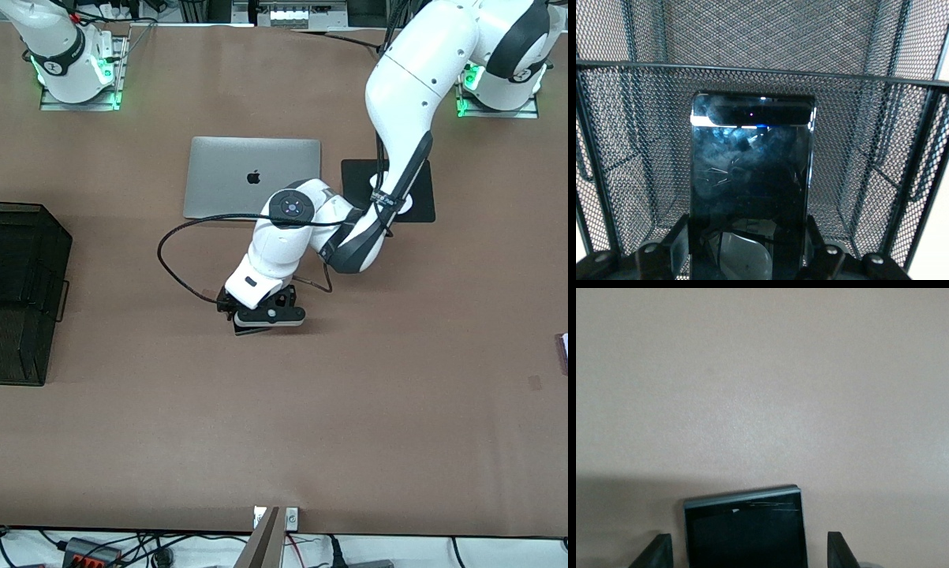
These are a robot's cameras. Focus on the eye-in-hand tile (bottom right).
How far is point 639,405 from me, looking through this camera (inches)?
About 6.5 in from the camera.

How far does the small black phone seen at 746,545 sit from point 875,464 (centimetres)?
11.4 cm or so.

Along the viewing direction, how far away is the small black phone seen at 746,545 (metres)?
0.161 m from the camera.

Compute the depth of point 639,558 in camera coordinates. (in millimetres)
121 mm from the camera.

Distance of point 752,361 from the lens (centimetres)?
That's 18.7 cm.

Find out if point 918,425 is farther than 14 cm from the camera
Yes

